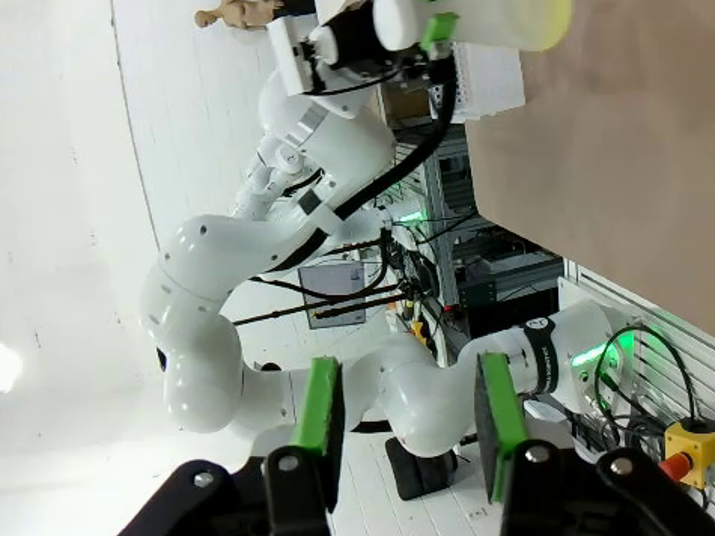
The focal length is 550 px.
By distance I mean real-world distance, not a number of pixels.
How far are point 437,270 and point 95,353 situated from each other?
385.4cm

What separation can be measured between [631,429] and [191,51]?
14.122 ft

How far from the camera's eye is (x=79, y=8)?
375.0cm

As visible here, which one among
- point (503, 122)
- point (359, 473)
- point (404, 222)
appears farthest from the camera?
point (359, 473)

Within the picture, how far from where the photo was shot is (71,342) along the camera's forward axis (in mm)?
4477

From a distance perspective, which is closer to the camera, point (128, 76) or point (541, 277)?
point (541, 277)

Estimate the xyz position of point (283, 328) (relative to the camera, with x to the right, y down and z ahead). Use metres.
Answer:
(-0.587, 0.484, 4.301)

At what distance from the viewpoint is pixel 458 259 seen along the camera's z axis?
2177 mm

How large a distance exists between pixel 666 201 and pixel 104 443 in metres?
4.292

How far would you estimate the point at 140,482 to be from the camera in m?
3.367

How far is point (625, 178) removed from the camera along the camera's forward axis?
1.673ft

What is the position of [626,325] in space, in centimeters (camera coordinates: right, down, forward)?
(41.4, 9.2, 77.2)

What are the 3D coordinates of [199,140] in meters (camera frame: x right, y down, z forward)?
(-1.319, -1.044, 4.335)

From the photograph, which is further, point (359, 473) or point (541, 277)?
point (359, 473)

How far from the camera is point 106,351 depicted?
458.5 centimetres

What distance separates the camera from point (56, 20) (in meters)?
3.728

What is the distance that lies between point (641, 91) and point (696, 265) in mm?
171

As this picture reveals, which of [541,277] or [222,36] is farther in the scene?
[222,36]

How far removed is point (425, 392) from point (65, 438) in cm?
414.8

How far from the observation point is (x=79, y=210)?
165.62 inches

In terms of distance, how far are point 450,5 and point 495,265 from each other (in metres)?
1.732

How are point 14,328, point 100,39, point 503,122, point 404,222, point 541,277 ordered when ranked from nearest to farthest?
1. point 503,122
2. point 404,222
3. point 541,277
4. point 100,39
5. point 14,328

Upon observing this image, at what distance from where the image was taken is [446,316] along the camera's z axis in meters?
2.052
